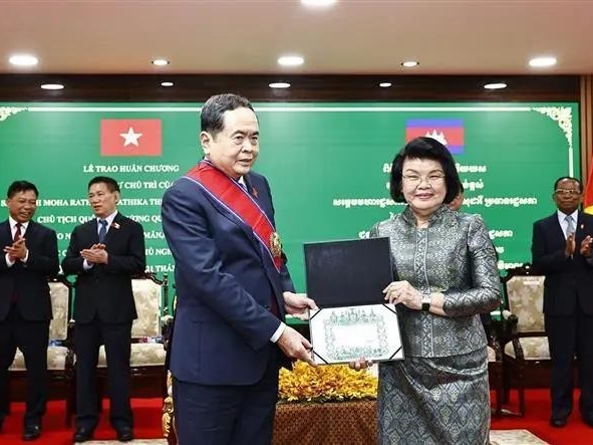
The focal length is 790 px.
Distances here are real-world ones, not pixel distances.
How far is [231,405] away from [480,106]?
529 cm

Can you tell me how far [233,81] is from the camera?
22.1 ft

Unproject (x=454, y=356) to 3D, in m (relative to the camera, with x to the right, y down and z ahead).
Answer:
(0.45, 0.38, 2.27)

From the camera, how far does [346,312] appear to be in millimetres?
2237

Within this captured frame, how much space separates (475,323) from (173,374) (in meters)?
0.89

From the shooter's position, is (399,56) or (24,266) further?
(399,56)

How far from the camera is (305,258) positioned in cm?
222

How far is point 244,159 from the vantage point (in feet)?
7.02

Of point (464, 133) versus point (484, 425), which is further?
point (464, 133)

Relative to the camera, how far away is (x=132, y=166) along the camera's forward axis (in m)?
6.65

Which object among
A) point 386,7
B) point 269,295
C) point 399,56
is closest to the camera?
point 269,295

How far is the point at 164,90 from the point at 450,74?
8.07 feet

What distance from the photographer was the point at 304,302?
2.25 meters

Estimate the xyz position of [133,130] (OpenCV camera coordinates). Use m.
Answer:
(-1.37, -0.78, 6.67)

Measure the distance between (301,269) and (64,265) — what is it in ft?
7.42

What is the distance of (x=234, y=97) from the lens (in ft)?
7.09

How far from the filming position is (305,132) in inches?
267

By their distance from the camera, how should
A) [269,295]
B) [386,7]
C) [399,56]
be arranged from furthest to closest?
[399,56]
[386,7]
[269,295]

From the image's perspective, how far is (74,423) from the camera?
5.51m

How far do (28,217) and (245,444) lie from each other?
3439mm

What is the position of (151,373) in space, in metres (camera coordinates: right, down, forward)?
(-1.05, 1.08, 5.71)

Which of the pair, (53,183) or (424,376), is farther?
(53,183)

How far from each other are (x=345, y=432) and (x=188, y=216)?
2320mm
